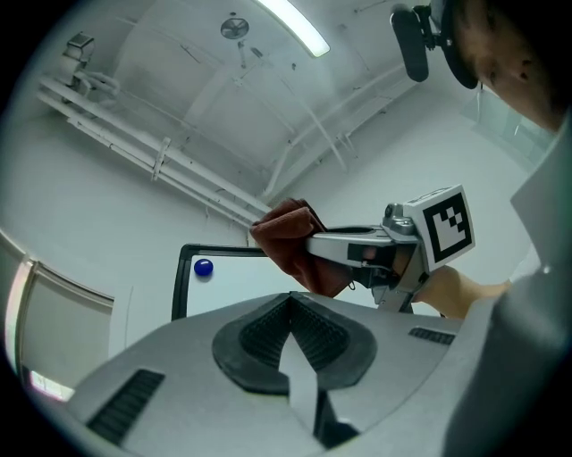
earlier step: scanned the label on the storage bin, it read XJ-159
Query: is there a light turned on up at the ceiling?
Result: yes, it's on
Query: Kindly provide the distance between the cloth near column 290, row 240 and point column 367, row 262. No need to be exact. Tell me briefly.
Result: Straight line: 4 inches.
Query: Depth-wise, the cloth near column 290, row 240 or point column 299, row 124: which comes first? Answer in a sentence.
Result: The cloth near column 290, row 240 is nearer the lens.
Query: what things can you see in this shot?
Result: a reddish-brown cloth, a hand-held gripper with a square tag, part of a person's face, a whiteboard-like panel with a blue round thing on it, white pipes, a ceiling fan-like fixture and a bright light.
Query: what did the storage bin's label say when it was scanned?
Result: the storage bin's label read XJ-159.
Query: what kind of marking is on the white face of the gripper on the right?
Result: a black and white square tag
